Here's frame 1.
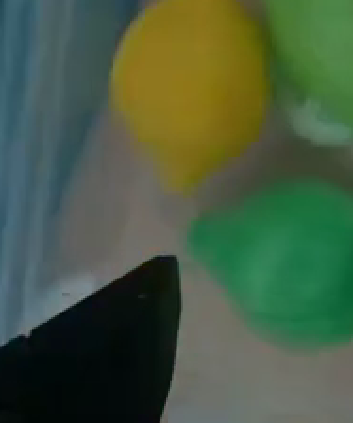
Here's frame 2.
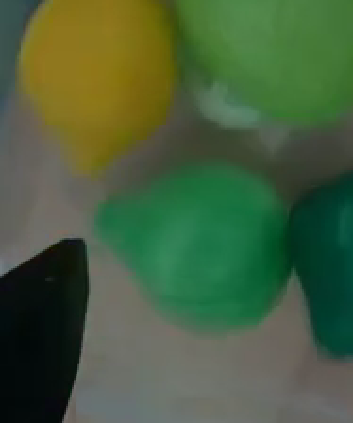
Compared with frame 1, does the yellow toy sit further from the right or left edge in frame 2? right
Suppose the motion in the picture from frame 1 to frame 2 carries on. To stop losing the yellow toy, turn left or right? left
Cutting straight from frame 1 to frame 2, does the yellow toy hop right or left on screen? left
